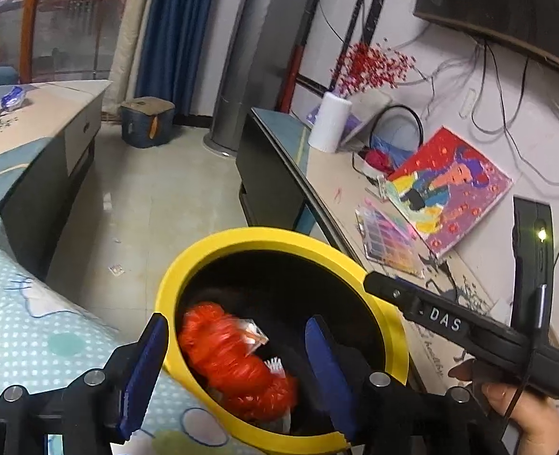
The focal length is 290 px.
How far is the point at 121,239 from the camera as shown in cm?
95.6

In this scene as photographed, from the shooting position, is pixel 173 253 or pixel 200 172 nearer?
pixel 173 253

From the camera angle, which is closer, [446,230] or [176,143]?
[446,230]

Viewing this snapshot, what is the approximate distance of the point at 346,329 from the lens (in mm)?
373

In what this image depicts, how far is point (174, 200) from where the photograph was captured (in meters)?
1.24

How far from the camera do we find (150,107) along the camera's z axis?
1467 mm

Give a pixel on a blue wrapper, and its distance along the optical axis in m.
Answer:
[14, 98], 0.650 m

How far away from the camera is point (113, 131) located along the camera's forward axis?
5.286 feet

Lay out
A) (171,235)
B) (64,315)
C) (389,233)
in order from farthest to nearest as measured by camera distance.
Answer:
(171,235), (389,233), (64,315)

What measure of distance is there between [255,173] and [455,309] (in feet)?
3.22

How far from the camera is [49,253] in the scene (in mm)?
737

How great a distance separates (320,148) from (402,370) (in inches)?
32.03

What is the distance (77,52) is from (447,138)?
2341 mm

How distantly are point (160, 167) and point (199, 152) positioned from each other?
0.33 meters

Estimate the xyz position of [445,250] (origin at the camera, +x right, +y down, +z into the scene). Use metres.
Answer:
(0.413, 0.047, 0.639)

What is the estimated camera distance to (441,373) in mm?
374

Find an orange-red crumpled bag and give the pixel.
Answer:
[235,360]

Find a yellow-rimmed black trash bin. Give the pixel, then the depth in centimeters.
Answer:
[221,241], 33.7 centimeters

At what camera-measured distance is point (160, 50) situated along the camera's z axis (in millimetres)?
1477

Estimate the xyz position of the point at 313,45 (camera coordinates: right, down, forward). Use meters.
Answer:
(0.241, -1.093, 1.516)
